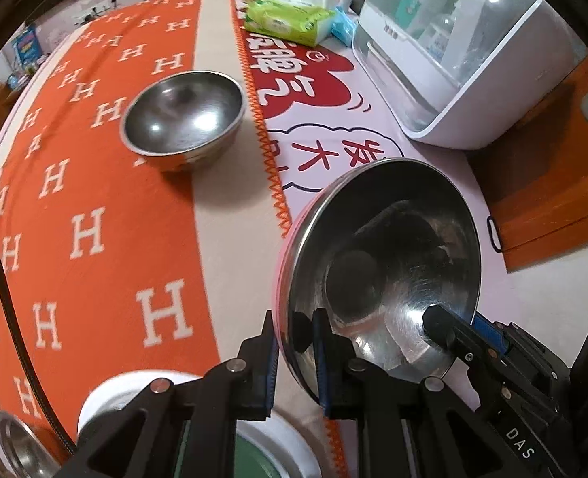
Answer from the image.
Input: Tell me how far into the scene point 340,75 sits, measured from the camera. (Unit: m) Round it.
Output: Approx. 0.31 meters.
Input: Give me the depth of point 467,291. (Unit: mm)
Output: Approx. 127 millimeters.
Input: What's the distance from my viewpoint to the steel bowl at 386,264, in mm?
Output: Approx. 147 millimeters.
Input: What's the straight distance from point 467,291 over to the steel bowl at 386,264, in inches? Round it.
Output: Approx. 2 inches.
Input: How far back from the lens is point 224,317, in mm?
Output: Approx. 187 millimeters.
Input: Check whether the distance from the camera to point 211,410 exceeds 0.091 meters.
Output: No.
